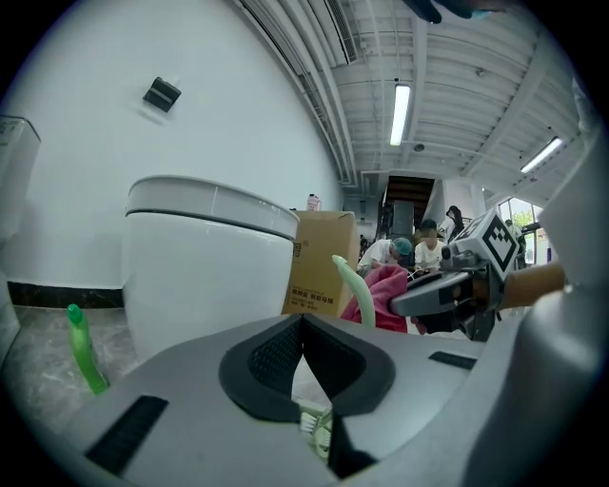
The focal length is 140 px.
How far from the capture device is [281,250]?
0.22m

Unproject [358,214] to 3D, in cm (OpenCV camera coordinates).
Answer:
(188.1, -107.6, 474.8)

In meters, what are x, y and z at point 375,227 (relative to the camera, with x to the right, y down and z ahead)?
(2.396, -0.593, 4.516)

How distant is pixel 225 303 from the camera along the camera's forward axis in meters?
0.16

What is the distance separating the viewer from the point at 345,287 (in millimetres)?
716

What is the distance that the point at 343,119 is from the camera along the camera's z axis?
1761 mm

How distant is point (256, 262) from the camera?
0.18m

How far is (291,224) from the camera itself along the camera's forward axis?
246 millimetres

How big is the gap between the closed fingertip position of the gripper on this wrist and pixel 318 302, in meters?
0.64

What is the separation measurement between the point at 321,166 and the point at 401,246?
1.93m

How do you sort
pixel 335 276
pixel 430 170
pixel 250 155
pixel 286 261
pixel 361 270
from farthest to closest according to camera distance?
1. pixel 430 170
2. pixel 361 270
3. pixel 250 155
4. pixel 335 276
5. pixel 286 261

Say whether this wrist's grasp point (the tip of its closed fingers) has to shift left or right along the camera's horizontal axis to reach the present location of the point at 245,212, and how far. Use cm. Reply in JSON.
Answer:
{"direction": "left", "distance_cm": 7.9}

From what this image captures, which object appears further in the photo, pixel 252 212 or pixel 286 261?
pixel 286 261

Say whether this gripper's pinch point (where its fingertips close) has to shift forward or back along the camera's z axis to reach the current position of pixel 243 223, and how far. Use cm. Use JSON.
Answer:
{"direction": "forward", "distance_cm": 5.6}

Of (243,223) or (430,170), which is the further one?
(430,170)

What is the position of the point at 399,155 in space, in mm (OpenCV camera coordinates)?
(2199, -2086, 2646)

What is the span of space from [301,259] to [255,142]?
41.35 inches

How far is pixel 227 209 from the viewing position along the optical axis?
150 mm

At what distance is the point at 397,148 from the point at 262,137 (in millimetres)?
3017

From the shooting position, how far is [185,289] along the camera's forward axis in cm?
12.7

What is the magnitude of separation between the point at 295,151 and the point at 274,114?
519 millimetres

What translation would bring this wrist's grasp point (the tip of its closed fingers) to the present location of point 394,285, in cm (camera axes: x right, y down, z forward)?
(10.4, -0.3, 4.8)

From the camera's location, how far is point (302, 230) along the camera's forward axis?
77.7cm

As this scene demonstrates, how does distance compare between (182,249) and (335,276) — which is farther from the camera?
(335,276)

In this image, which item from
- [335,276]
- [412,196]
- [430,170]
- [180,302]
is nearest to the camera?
[180,302]

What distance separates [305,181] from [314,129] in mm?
1014

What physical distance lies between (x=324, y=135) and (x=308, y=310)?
3.03 m
